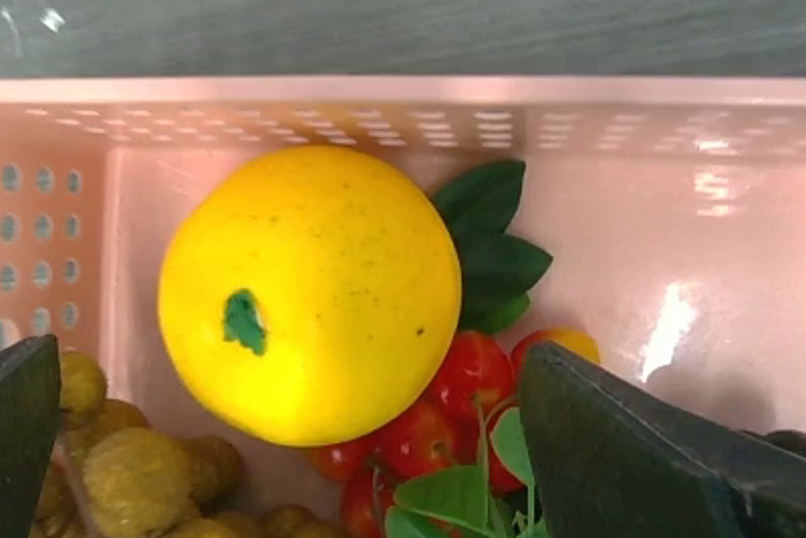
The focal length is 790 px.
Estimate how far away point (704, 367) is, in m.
0.230
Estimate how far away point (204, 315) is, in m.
0.191
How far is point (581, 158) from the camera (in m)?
0.229
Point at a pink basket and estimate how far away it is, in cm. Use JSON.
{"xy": [744, 234], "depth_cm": 22.5}
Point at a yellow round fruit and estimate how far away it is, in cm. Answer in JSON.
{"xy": [311, 281], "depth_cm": 18.0}
